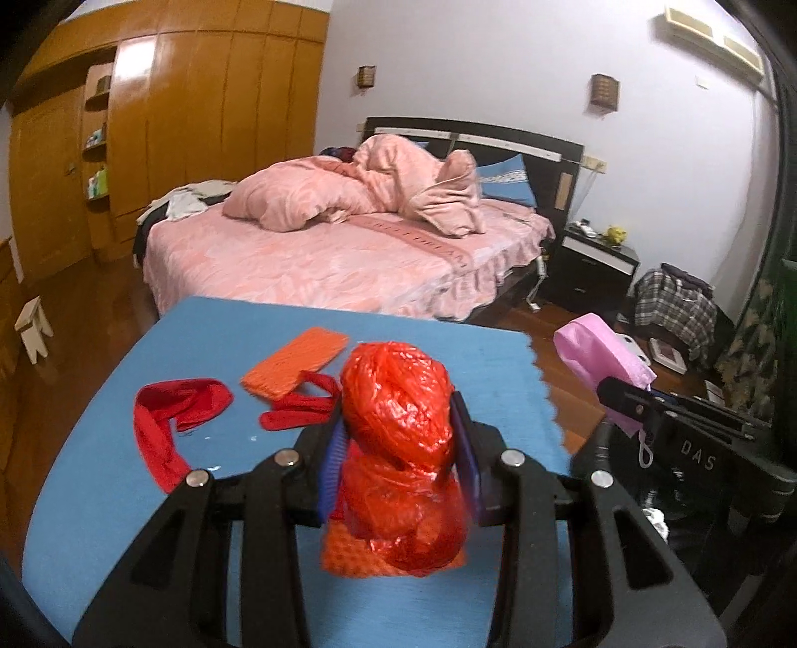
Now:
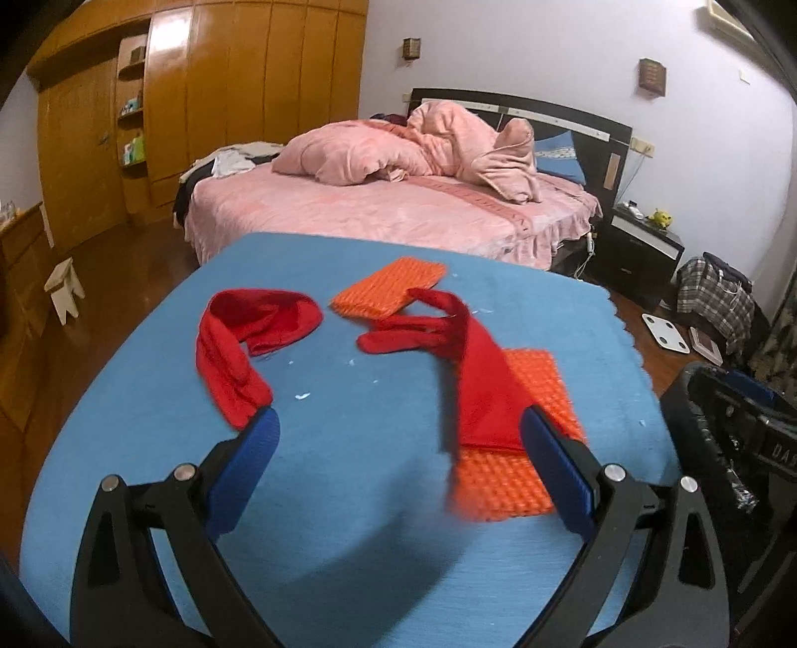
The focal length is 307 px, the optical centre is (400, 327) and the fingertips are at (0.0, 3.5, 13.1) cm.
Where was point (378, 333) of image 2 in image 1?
[276, 412]
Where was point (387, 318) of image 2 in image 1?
[283, 398]
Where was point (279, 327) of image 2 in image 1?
[198, 406]
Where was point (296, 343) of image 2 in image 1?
[212, 419]
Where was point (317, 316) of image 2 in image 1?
[227, 397]
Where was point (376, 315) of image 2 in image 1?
[273, 396]
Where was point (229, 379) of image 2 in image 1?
[158, 456]
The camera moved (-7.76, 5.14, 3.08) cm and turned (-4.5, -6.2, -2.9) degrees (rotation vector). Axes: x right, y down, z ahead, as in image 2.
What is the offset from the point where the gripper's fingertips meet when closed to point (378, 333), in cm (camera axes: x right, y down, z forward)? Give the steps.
In image 1: (276, 412)
Lens distortion: too large to triangulate
Estimated depth ≈ 26.7 cm
Right of the camera = (x − centre x) × depth / focal length = (378 − 400) × 26.7 / 307 = -1.9 cm
Down from the camera = (y − centre y) × depth / focal length = (333 − 327) × 26.7 / 307 = 0.5 cm
From the fingertips = (right, down, depth) − fingertips = (-1.9, 0.5, 26.7) − (0.0, 3.5, 13.1) = (-1.9, -3.0, 13.6) cm
Would the fingertips close on that exact spot? no
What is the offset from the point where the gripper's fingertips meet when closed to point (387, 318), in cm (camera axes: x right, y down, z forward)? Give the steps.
In image 1: (283, 398)
Lens distortion: too large to triangulate
Estimated depth ≈ 27.4 cm
Right of the camera = (x − centre x) × depth / focal length = (387 − 400) × 27.4 / 307 = -1.2 cm
Down from the camera = (y − centre y) × depth / focal length = (318 − 327) × 27.4 / 307 = -0.8 cm
From the fingertips = (right, down, depth) − fingertips = (-1.2, -0.8, 27.4) − (0.0, 3.5, 13.1) = (-1.2, -4.3, 14.3) cm
Would the fingertips close on that exact spot? no
